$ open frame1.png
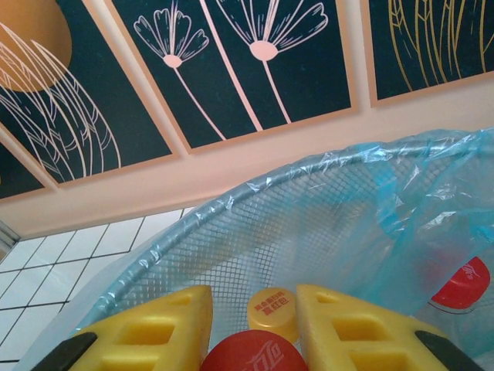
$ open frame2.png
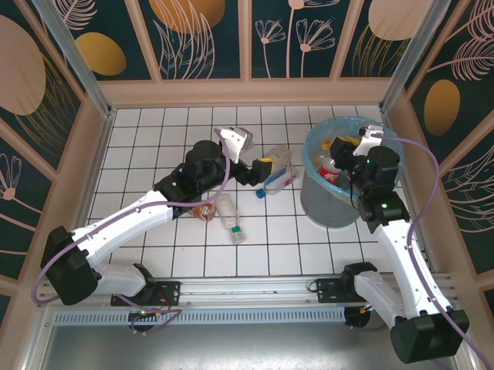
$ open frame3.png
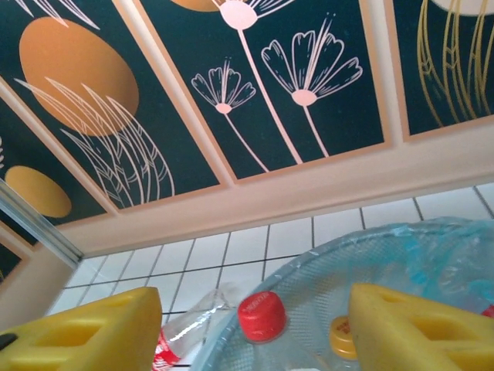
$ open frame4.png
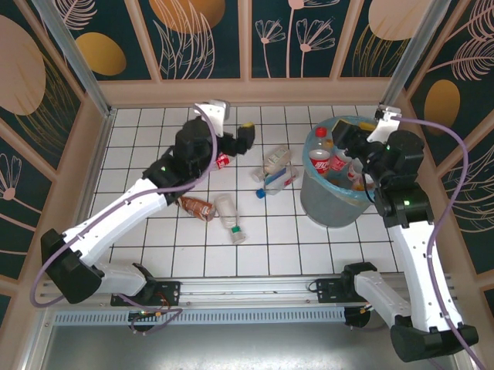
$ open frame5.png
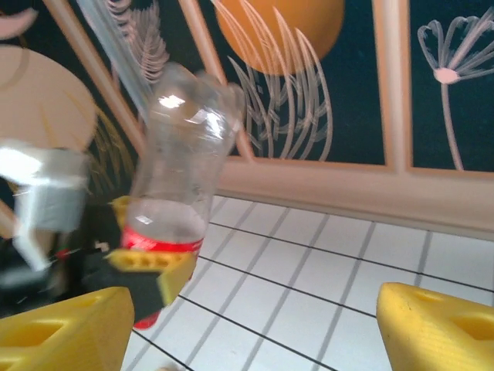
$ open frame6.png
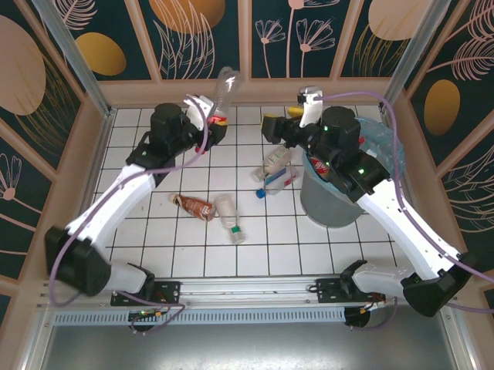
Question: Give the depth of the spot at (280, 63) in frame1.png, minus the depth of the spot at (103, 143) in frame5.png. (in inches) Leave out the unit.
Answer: -10.5

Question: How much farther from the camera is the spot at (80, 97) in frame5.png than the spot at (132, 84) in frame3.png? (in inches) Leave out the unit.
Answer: 5.0

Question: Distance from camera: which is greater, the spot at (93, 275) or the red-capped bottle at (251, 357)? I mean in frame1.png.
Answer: spot at (93, 275)

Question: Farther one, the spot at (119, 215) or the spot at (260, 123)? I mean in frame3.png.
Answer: spot at (119, 215)

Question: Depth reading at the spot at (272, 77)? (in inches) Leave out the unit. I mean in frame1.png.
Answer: 19.6

